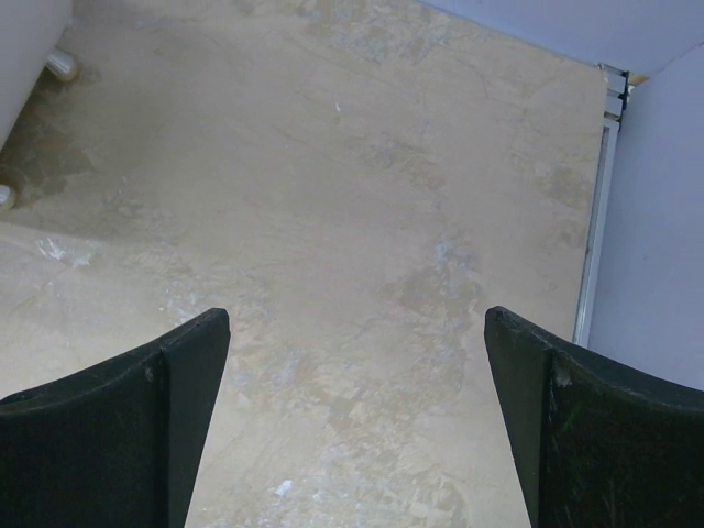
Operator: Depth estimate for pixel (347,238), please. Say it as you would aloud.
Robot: forty-one centimetres
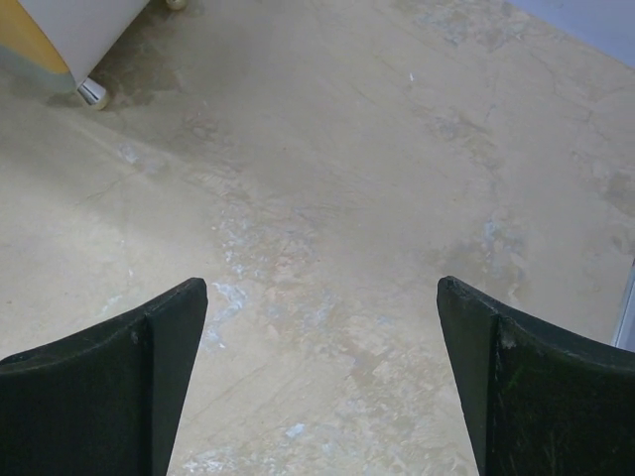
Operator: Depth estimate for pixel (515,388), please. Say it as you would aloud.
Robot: nine centimetres
